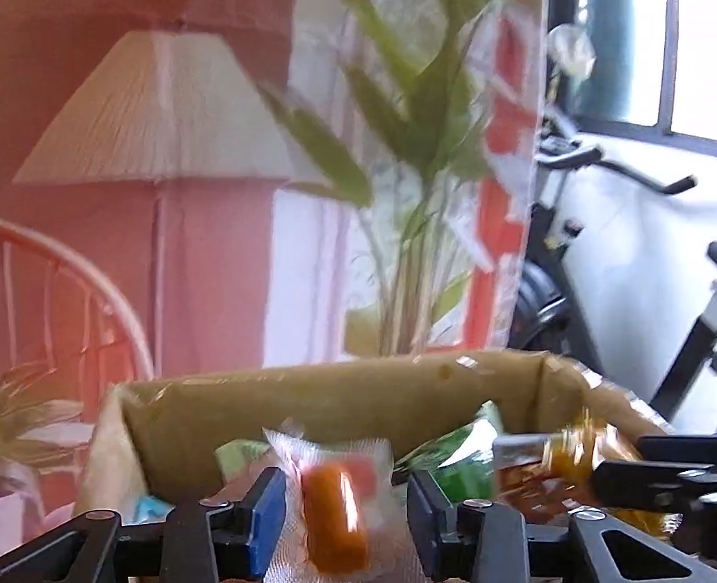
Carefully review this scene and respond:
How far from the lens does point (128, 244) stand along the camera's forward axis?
37.4cm

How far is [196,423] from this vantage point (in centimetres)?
26.5

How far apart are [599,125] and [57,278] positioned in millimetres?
1656

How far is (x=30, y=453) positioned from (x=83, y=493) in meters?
0.260

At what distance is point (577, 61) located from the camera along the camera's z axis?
151.3cm

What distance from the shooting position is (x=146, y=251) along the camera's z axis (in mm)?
385

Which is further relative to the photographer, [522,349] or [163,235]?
[522,349]

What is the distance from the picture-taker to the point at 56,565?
7.1 centimetres

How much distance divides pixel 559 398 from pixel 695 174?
1121mm

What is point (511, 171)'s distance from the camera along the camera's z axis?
627 millimetres

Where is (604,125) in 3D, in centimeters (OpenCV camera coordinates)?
(80.0, -56.5, 151.1)

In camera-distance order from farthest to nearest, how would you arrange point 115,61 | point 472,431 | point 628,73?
point 628,73, point 115,61, point 472,431

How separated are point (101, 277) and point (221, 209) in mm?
112

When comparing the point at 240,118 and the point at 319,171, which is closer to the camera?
the point at 240,118

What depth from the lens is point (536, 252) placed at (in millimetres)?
1317

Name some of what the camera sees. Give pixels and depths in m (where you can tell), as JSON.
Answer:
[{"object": "yellow packet", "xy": [576, 454], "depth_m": 0.224}, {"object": "open cardboard box", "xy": [284, 399], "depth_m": 0.282}, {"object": "orange sausage-shaped snack", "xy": [334, 517]}]

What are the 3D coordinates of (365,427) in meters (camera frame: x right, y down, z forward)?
(0.004, 0.079, 0.296)

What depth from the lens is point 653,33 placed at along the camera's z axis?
1.341 meters
